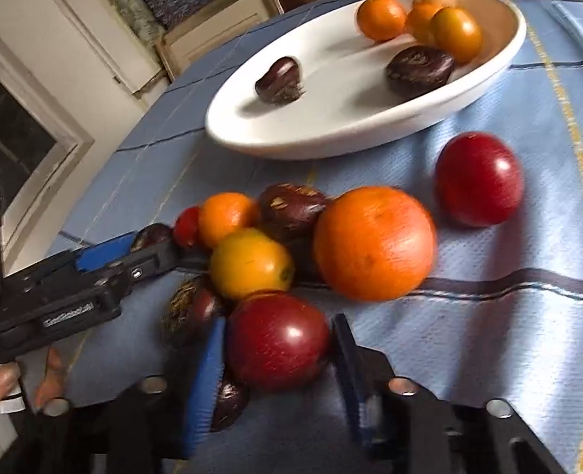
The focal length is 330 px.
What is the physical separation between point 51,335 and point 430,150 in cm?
21.5

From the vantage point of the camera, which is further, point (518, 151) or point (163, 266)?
point (163, 266)

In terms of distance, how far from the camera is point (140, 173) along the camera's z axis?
0.374m

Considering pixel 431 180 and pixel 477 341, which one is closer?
pixel 477 341

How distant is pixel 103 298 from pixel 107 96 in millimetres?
1407

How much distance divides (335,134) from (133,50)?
1.549 metres

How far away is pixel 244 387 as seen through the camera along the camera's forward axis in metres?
0.120

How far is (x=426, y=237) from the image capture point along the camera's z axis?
0.358 feet

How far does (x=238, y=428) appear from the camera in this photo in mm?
122

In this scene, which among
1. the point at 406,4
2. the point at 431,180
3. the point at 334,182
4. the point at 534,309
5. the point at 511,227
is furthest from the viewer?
the point at 406,4

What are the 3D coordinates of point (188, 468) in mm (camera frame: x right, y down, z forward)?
(-46, 104, 118)

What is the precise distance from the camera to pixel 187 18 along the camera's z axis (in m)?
1.175

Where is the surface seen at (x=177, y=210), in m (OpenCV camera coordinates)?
(-0.093, -0.021, 0.262)

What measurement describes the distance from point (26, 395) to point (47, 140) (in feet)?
4.515

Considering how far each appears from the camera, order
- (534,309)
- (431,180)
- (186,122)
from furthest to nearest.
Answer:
(186,122), (431,180), (534,309)

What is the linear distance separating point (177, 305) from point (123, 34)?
1.571m

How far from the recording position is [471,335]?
0.101 m

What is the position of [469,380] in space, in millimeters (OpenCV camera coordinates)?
(60, 47, 92)

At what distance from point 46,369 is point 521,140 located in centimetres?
30.3

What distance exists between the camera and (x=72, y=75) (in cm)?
103.8

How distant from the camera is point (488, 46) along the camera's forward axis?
17.1 cm

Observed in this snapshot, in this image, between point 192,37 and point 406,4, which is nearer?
point 406,4

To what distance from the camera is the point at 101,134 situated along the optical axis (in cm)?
119.0
